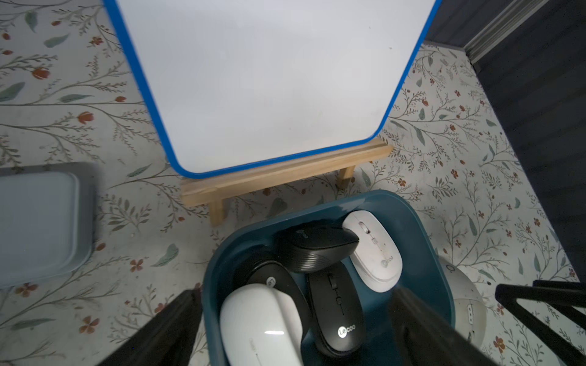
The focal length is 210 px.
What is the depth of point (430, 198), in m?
0.350
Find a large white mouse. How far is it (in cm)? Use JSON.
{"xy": [262, 320], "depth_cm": 17.6}
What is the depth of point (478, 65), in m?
0.577
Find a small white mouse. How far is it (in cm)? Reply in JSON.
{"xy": [374, 253], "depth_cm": 25.5}
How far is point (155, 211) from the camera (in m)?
0.231
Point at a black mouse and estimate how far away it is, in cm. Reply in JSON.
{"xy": [336, 314], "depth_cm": 22.0}
